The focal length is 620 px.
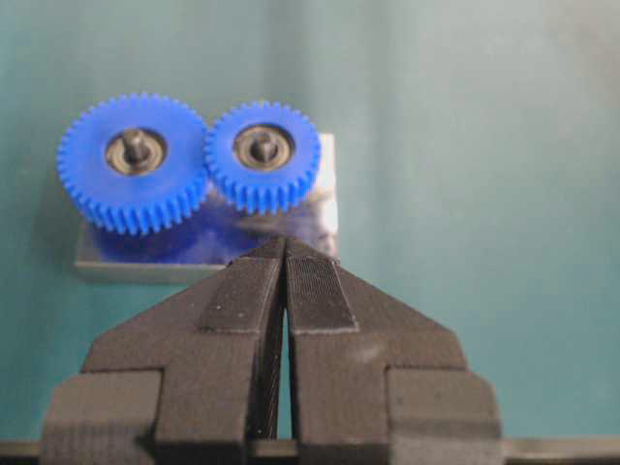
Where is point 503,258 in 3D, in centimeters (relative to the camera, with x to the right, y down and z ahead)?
(12.8, 1.9, 38.7)

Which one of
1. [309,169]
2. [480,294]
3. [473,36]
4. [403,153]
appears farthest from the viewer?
[473,36]

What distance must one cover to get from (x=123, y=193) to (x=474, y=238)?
0.713ft

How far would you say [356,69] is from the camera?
464mm

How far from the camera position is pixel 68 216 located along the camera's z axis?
38.6 centimetres

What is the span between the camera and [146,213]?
31.7 centimetres

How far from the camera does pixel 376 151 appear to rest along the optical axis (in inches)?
16.72

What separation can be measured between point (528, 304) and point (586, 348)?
4.0 cm

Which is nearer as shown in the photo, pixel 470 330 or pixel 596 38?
pixel 470 330

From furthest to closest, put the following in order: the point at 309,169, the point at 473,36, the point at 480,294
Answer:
the point at 473,36 → the point at 480,294 → the point at 309,169

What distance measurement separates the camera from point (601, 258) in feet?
1.28

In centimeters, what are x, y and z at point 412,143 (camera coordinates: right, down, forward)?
(7.9, -5.9, 43.0)

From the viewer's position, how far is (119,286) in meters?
0.36

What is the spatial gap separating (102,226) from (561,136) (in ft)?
1.05

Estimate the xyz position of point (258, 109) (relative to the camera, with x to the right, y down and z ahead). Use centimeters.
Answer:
(-2.3, -6.7, 34.7)

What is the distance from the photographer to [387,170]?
41.7cm

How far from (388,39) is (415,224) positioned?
16.9 cm

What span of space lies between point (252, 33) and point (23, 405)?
0.31 m

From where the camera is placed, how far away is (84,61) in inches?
17.87

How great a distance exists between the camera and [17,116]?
0.42 meters

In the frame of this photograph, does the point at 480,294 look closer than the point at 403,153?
Yes

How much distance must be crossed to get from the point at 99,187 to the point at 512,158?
10.87 inches
